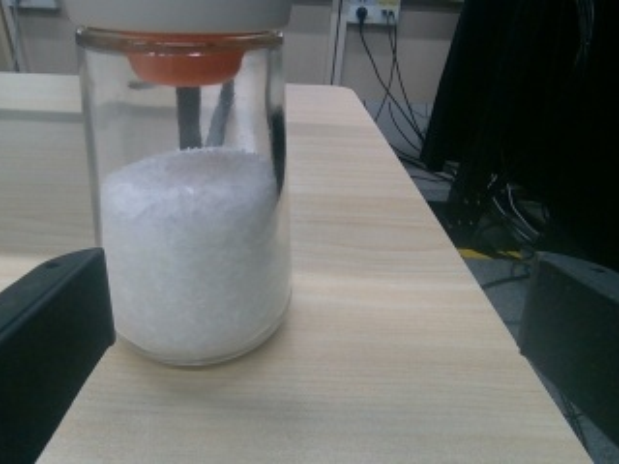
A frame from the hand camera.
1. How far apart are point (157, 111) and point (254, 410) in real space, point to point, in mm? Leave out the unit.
89
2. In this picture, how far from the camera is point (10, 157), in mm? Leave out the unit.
260
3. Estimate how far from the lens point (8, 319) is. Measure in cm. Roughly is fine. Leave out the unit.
6
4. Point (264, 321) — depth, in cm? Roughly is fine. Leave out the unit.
13
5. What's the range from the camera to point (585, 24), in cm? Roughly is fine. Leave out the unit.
108
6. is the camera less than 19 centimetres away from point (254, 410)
yes
